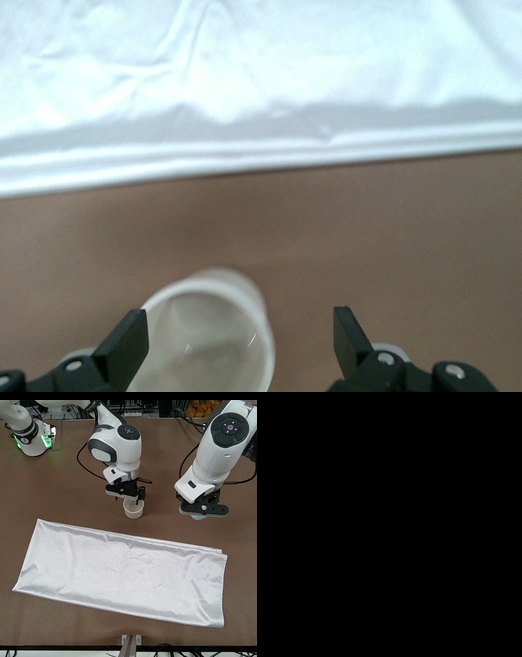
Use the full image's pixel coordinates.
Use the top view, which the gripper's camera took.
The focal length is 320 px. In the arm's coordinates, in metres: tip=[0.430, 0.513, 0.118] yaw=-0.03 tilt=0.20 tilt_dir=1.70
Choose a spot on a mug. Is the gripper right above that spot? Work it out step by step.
Mug: at (208, 339)
Going straight down, the gripper lands at: (254, 275)
Gap right in the image: about -0.040 m
Gap up in the image: about -0.055 m
Image right, in the arm's axes = (cos(yaw), sin(yaw)) = (cos(-0.03), sin(-0.03)) = (1.000, -0.030)
Image up, in the arm's axes = (-sin(yaw), cos(yaw)) = (0.030, 1.000)
Move = gap right * image right + gap up * image up = -0.040 * (1.000, -0.030) + (-0.055) * (0.030, 1.000) = (-0.042, -0.054) m
Goal = tip + move = (0.430, 0.513) + (-0.042, -0.054) = (0.388, 0.459) m
Distance to move = sqrt((-0.042)^2 + (-0.054)^2) = 0.068 m
Lined up (within 0.02 m)? 0.068 >= 0.02, so no
